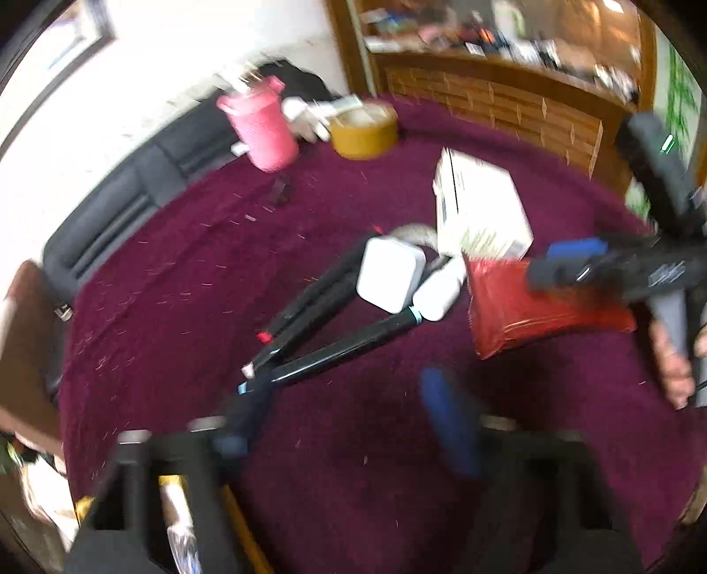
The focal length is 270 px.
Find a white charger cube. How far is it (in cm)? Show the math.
Position in the image: (393, 264)
Endpoints: (378, 306), (400, 240)
Apparent size = √((400 - 378)² + (306 - 240)²) = 70 px
True size ≈ 5.4 cm
Distance = focal length × true size / apparent size = 270 × 5.4 / 70 = 20.8 cm
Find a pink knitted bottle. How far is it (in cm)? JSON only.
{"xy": [254, 112], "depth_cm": 32.2}
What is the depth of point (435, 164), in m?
0.310
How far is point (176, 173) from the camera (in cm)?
100.9
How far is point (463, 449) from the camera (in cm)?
7.0
